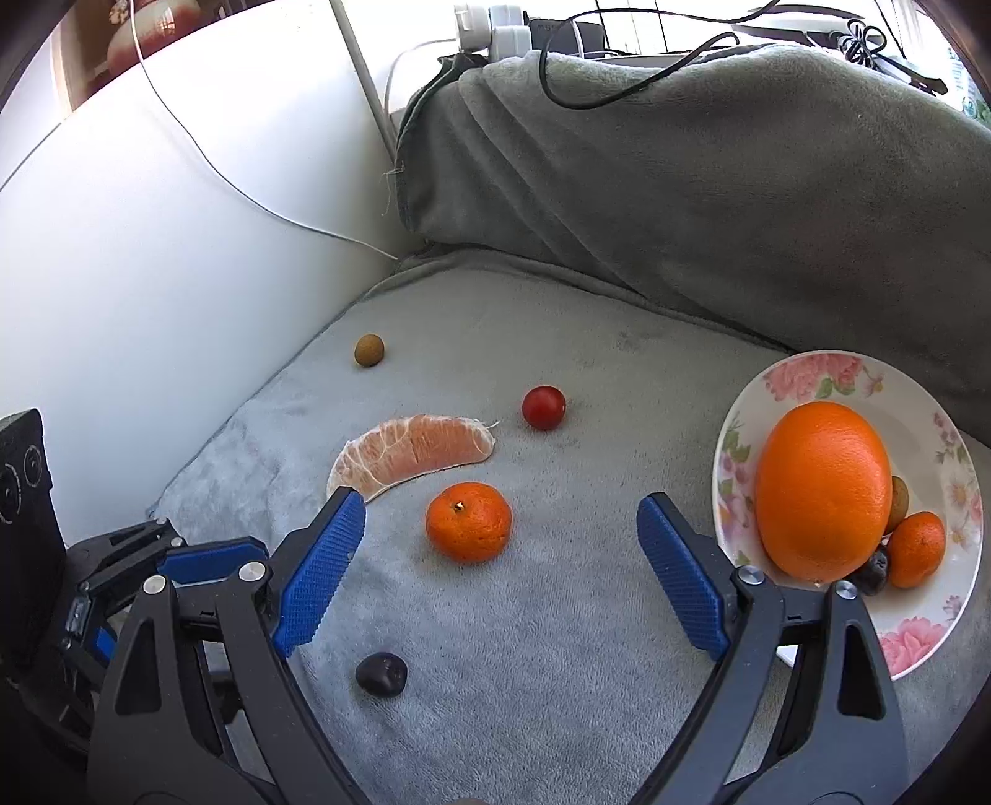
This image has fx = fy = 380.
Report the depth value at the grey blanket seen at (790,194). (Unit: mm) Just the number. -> 133
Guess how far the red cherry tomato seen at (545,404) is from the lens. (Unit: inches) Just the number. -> 8
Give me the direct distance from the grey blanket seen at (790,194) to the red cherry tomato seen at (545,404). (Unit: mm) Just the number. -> 182
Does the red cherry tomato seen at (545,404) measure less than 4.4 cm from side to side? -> yes
